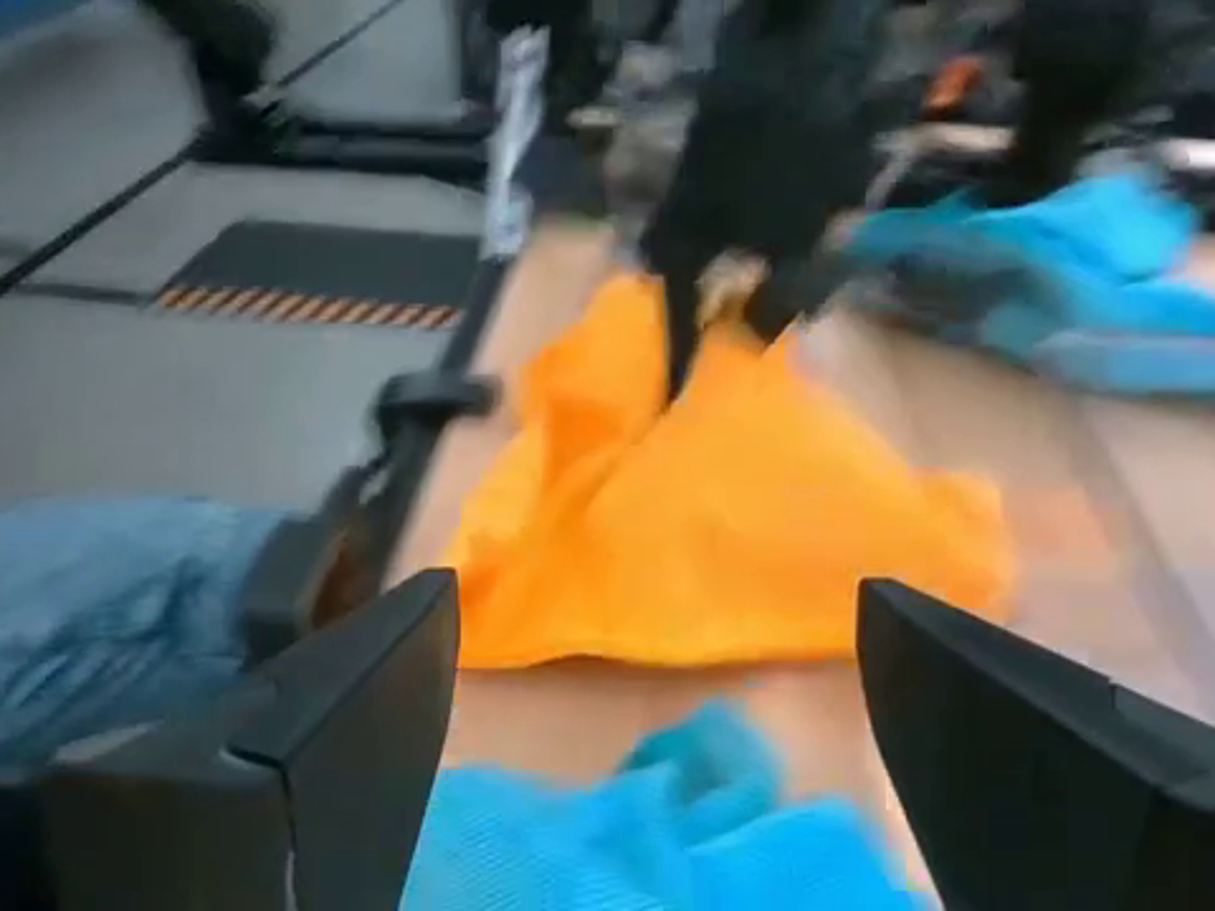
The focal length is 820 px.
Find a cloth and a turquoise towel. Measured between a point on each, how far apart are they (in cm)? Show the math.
Cloth: pixel (674, 535), depth ≈ 30.7 cm
Turquoise towel: pixel (1023, 274), depth ≈ 40.9 cm
Gap in the image plane ≈ 22.2 cm
Depth gap = 40.9 - 30.7 = 10.2 cm
Straight-line distance = sqrt(gap in the image plane^2 + depth gap^2) = sqrt(22.2^2 + 10.2^2) = 24.4 cm
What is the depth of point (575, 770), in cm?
26.7
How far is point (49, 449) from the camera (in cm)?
163.6
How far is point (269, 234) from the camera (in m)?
2.352
